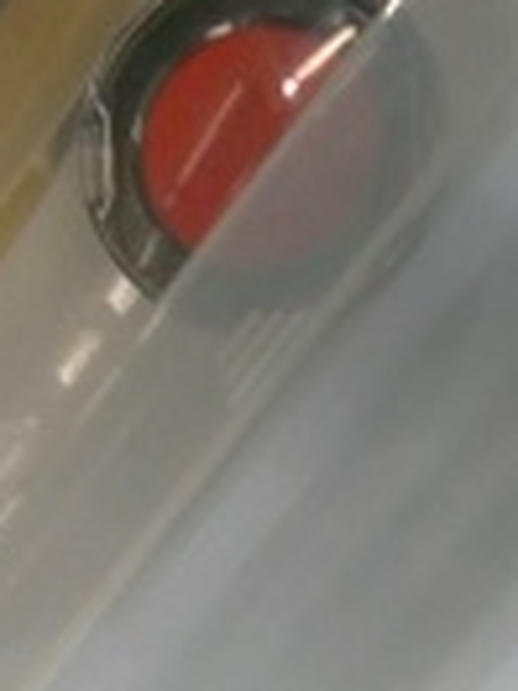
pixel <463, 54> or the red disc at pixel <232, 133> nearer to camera pixel <463, 54>
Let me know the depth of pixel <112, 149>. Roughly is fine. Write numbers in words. eight inches
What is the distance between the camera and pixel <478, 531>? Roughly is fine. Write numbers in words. eight inches
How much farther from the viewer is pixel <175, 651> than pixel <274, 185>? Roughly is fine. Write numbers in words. four inches
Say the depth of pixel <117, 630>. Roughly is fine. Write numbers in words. nine inches
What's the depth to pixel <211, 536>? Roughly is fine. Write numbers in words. nine inches
